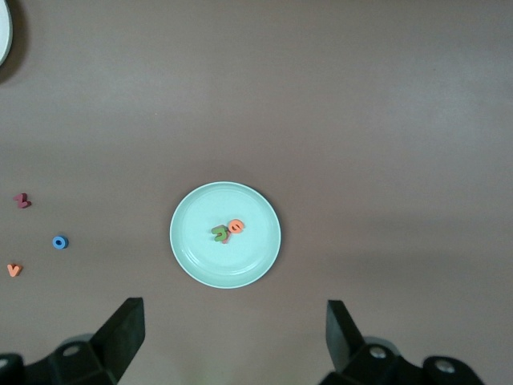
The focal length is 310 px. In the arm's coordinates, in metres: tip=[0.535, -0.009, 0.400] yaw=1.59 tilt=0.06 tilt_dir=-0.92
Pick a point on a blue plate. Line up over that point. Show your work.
Blue plate: pixel (234, 264)
Spot straight below the gripper: (260, 194)
Error right in the image ≈ -0.053 m
Error up in the image ≈ -0.135 m
Image right, in the arm's axes = (cos(yaw), sin(yaw)) = (cos(1.59), sin(1.59)) = (-0.019, 1.000)
Image up, in the arm's axes = (-sin(yaw), cos(yaw)) = (-1.000, -0.019)
Move = error right × image right + error up × image up = -0.053 × (-0.019, 1.000) + (-0.135) × (-1.000, -0.019) = (0.136, -0.050) m
Goal = tip + move = (0.535, -0.009) + (0.136, -0.050) = (0.671, -0.059) m
Distance to move = √(0.136² + (-0.050)²) = 0.145 m
Lined up before the move (within 0.02 m)? 0.145 ≥ 0.02, so no
